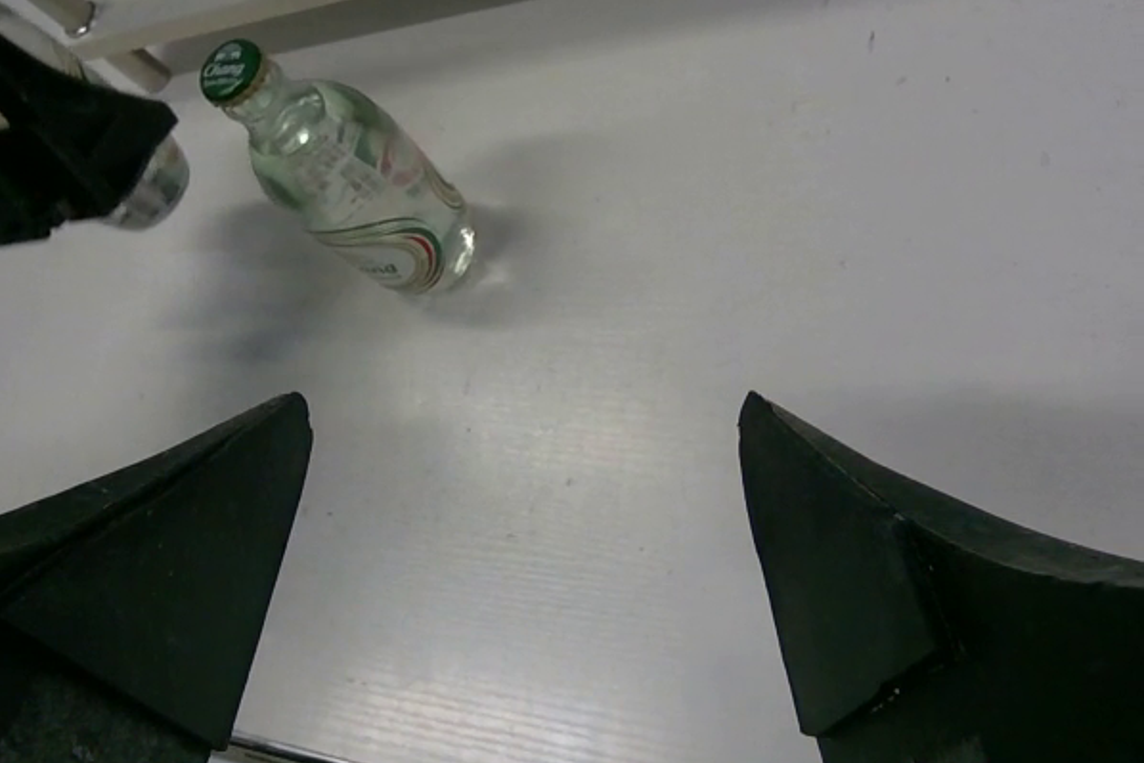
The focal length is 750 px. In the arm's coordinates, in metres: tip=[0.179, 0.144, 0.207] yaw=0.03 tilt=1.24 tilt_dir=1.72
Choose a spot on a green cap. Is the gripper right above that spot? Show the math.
Green cap: at (232, 69)
Where the gripper would land: (699, 517)
Gap right in the picture ≈ -0.132 m
Gap up in the picture ≈ 0.148 m
Picture right, in the arm's axes = (cos(yaw), sin(yaw)) = (cos(0.03), sin(0.03)) = (1.000, 0.030)
Picture up, in the arm's axes = (-sin(yaw), cos(yaw)) = (-0.030, 1.000)
Move = gap right × picture right + gap up × picture up = -0.132 × (1.000, 0.030) + 0.148 × (-0.030, 1.000) = (-0.136, 0.144) m
New position = tip + move = (0.179, 0.144) + (-0.136, 0.144) = (0.043, 0.288) m
Length of the move = √((-0.136)² + 0.144²) = 0.198 m
Lined up (within 0.02 m)? 0.198 ≥ 0.02, so no
